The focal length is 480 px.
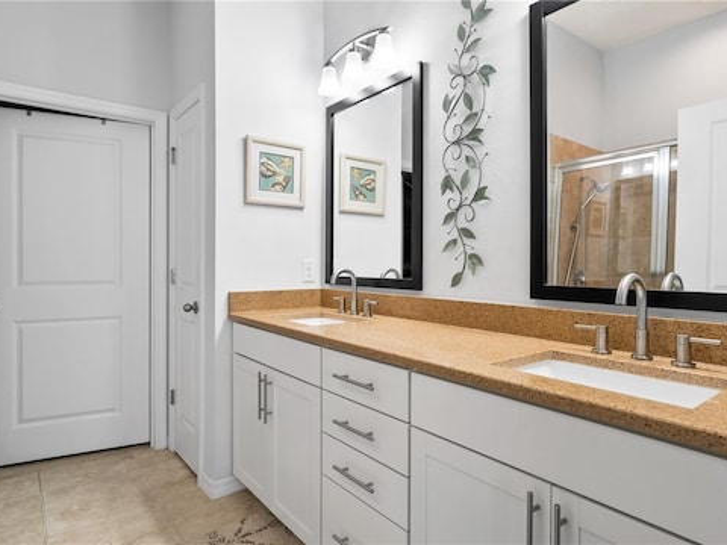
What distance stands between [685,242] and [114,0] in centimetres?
306

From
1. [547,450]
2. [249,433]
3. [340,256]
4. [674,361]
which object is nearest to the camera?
[547,450]

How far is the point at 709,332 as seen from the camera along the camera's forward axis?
1203mm

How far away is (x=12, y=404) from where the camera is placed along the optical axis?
2.55 m

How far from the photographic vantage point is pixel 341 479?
1507 millimetres

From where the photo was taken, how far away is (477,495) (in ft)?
3.46

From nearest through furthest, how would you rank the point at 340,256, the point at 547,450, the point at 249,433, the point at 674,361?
the point at 547,450 < the point at 674,361 < the point at 249,433 < the point at 340,256

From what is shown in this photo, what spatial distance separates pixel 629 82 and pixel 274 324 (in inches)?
56.2

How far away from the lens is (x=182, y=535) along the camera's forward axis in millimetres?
1935

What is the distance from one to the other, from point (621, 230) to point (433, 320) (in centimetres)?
81

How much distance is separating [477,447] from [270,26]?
2.23 meters

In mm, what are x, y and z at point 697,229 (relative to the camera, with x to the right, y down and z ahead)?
(859, -111, 1223)

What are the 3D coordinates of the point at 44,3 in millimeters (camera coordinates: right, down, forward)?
(-1679, -1417, 2532)

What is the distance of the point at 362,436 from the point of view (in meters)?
1.40

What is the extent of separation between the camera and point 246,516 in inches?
81.4

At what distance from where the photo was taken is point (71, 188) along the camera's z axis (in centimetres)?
267

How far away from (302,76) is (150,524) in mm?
2233

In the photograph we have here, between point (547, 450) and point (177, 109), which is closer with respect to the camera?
point (547, 450)

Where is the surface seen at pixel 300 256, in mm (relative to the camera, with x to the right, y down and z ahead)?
(-331, -84, 2530)

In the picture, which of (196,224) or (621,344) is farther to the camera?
(196,224)

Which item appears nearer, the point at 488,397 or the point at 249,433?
the point at 488,397

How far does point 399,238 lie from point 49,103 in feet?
6.54

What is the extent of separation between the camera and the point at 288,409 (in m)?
1.80
